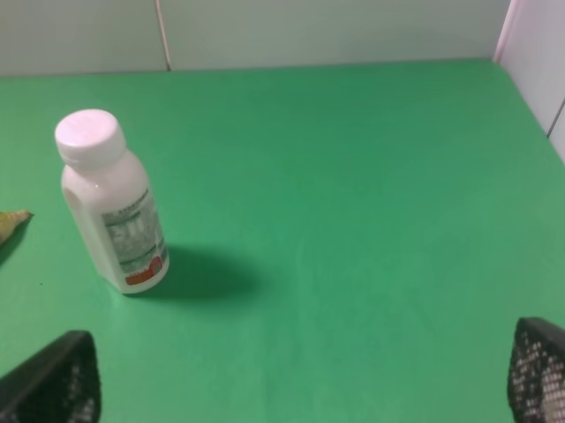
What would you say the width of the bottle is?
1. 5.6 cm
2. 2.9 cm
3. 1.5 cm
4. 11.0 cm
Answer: 1
